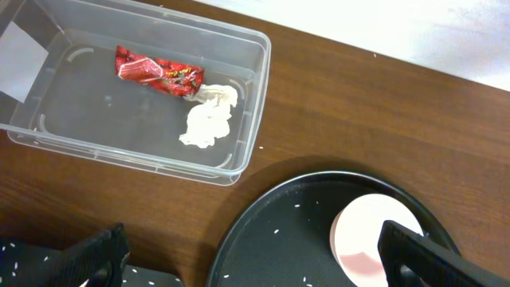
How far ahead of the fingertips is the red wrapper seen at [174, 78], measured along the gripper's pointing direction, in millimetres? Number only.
313
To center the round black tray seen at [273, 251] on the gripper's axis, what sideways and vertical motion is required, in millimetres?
right: 24, down: 212
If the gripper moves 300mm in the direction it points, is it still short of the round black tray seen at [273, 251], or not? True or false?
False.
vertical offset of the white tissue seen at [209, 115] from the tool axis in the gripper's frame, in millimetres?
down: 52
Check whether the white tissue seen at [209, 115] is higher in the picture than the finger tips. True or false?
True.
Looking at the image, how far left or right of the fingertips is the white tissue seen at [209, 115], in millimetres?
left: 65
